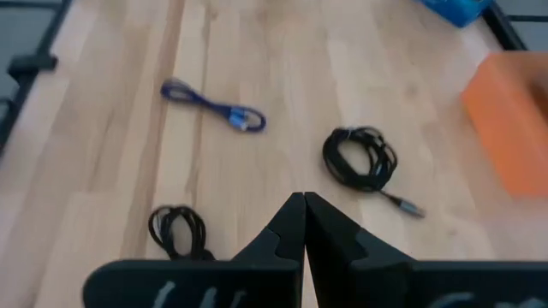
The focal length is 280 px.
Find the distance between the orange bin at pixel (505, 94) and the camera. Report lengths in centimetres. 32.4 cm
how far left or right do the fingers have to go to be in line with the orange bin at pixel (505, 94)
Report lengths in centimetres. right by 26.1 cm
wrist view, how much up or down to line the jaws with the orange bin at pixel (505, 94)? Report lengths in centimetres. up by 0.9 cm
